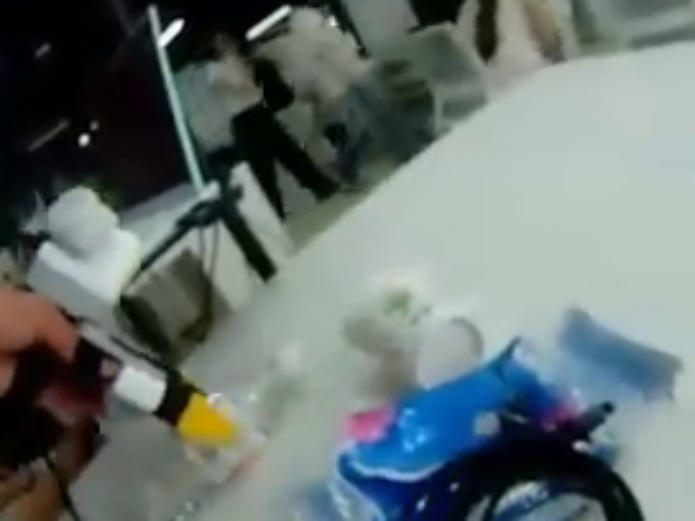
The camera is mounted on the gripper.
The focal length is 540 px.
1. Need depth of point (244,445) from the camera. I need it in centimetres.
37.6cm
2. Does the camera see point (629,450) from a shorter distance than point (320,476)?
Yep
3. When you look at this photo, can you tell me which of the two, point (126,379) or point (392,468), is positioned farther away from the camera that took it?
Point (126,379)
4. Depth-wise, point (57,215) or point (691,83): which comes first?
Point (57,215)
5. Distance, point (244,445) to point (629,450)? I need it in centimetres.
26.6cm
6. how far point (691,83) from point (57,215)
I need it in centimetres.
77.7cm
